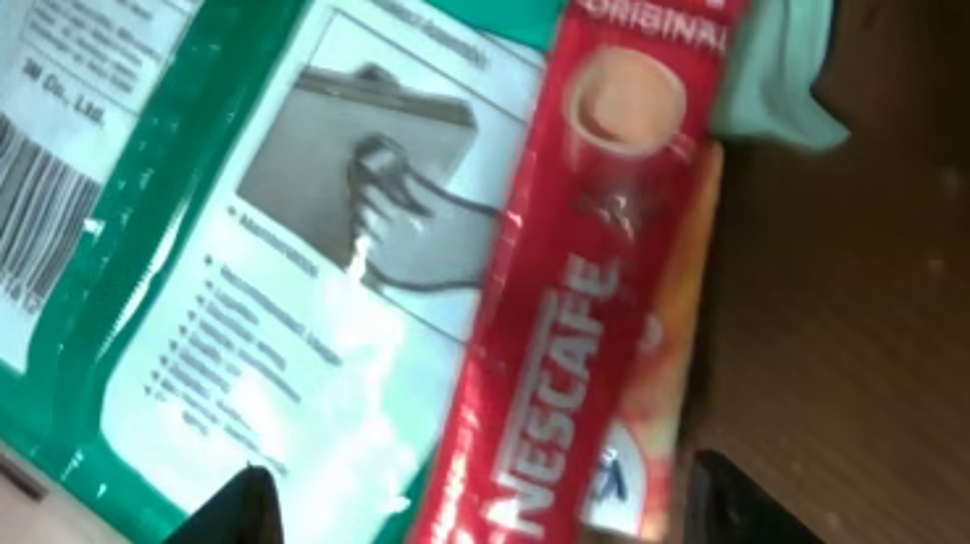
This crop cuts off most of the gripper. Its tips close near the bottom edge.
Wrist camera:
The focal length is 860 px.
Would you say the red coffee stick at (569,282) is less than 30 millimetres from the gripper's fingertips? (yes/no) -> no
